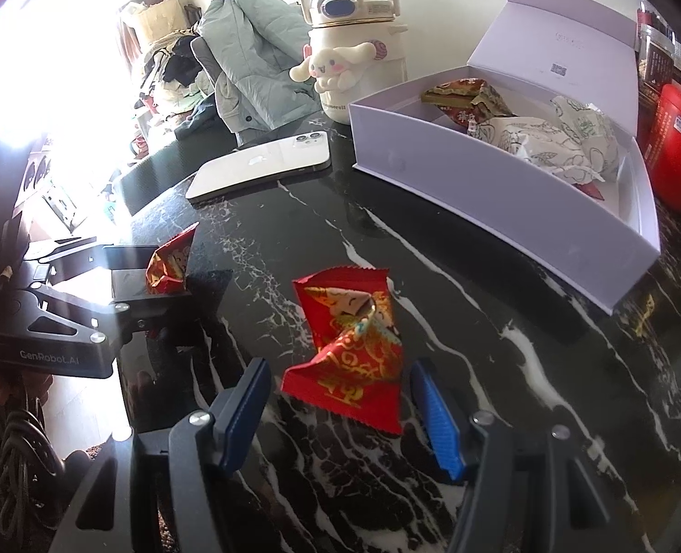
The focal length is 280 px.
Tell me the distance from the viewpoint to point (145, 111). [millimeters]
1834 millimeters

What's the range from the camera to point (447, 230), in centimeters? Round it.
17 centimeters

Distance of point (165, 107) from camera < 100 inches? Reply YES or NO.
YES

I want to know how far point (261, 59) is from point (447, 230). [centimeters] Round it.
74 centimeters

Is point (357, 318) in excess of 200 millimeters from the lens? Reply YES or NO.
NO

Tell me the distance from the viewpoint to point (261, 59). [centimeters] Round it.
57 centimeters

